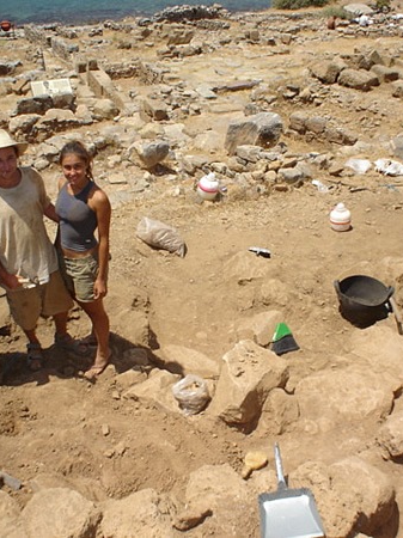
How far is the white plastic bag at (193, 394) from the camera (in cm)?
382.6
